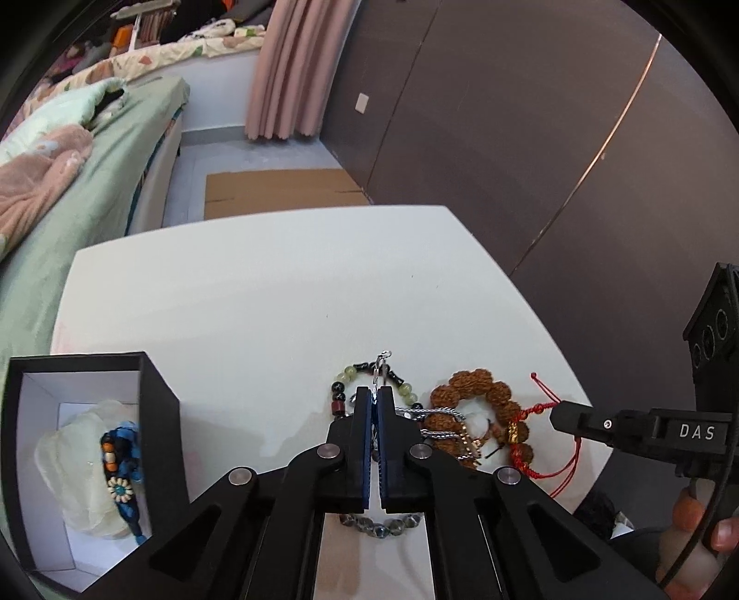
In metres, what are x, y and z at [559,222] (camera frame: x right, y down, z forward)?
(0.412, -0.217, 0.502)

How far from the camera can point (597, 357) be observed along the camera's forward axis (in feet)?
1.557

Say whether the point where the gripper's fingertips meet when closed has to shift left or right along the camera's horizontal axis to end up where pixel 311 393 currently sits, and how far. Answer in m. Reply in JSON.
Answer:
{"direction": "left", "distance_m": 0.036}

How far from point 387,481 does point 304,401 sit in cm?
10.2

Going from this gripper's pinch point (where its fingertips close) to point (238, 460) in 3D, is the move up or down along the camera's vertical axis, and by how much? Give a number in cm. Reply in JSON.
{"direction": "down", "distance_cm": 4.0}

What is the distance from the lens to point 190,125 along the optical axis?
1.029 meters

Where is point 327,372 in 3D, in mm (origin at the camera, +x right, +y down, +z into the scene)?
(-28, 32, 176)

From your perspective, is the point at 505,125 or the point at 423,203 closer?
the point at 505,125

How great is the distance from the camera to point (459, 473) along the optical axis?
0.212ft

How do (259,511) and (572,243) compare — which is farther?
(572,243)

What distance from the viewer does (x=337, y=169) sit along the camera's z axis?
1263 millimetres

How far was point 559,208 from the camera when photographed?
1.615 ft

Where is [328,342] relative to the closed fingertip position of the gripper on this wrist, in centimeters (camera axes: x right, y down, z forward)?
(-2.9, -2.1, 5.8)

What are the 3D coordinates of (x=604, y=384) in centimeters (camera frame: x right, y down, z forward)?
(51.3, 13.9, 46.0)

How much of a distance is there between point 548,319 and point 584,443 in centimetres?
46.5

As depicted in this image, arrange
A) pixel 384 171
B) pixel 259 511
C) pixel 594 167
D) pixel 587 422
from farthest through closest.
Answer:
pixel 384 171 > pixel 594 167 > pixel 587 422 > pixel 259 511

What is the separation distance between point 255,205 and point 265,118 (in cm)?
65.1

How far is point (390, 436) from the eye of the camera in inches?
3.44

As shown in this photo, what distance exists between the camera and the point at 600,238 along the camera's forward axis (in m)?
0.424

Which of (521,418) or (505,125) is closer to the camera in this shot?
(521,418)

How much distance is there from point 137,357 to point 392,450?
0.106 metres

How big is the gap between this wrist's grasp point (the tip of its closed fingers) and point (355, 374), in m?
0.049

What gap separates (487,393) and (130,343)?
0.251 meters

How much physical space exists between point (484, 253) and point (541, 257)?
0.374 m

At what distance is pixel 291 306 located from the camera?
0.644 ft

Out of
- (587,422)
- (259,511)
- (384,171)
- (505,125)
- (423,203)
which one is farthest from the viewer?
(384,171)

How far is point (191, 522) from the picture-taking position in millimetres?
45
